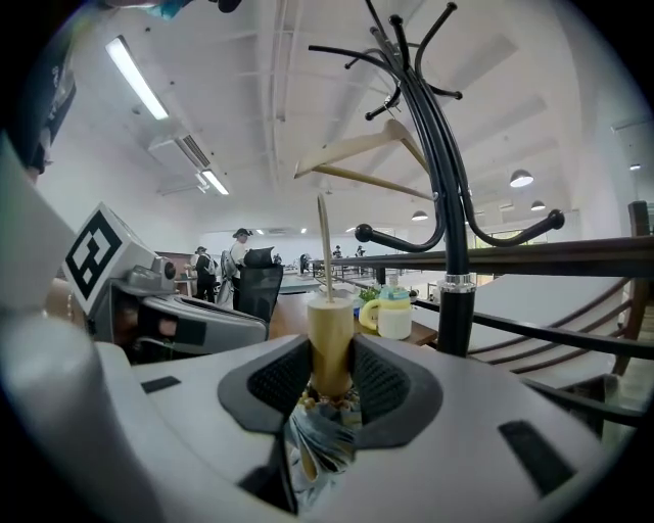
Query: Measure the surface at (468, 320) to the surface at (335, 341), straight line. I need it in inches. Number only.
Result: 7.7
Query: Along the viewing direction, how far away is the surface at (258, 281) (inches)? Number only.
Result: 49.6
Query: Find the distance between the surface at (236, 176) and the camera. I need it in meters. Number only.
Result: 3.532
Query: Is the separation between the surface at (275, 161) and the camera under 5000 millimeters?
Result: Yep
